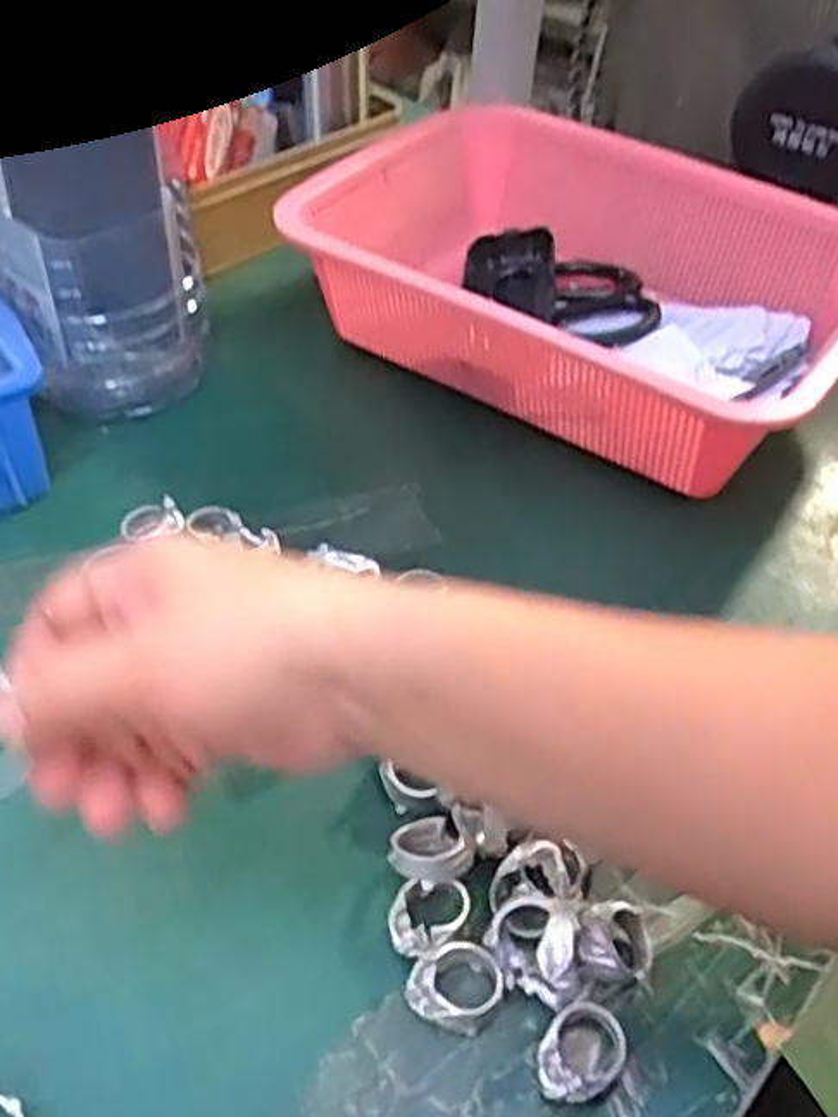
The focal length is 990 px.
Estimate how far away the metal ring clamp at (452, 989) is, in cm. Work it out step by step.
Endpoints: (404, 987), (505, 987)
Physical span ≈ 3.2 cm
Span in pixels = 505 − 404 = 101 px
Depth = focal length × physical span ÷ span in pixels = 990 × 3.2 ÷ 101 = 31.4 cm
